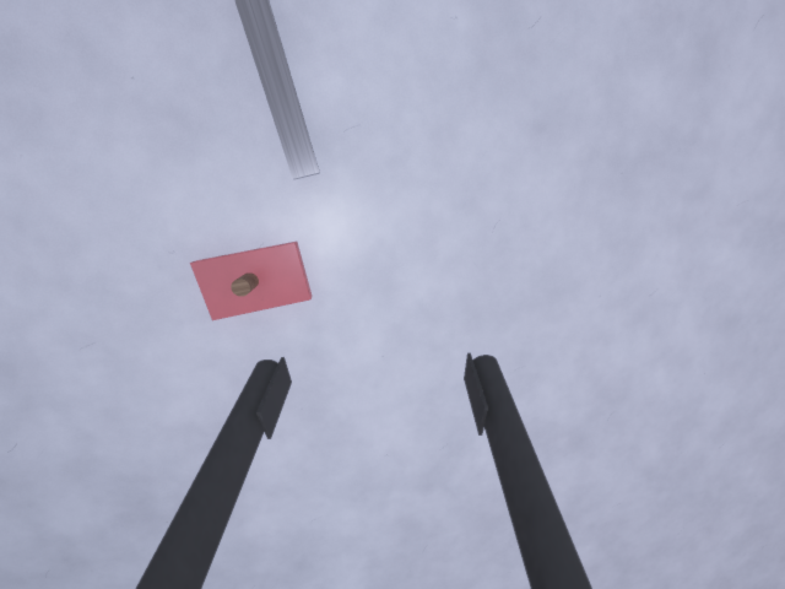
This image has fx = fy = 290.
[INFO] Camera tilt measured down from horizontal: 72°
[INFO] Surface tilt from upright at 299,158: 90°
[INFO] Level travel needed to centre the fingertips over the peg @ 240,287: 8 centimetres
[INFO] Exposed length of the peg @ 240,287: 2 centimetres
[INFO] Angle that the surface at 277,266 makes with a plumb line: 90°
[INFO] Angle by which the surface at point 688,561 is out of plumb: 90°
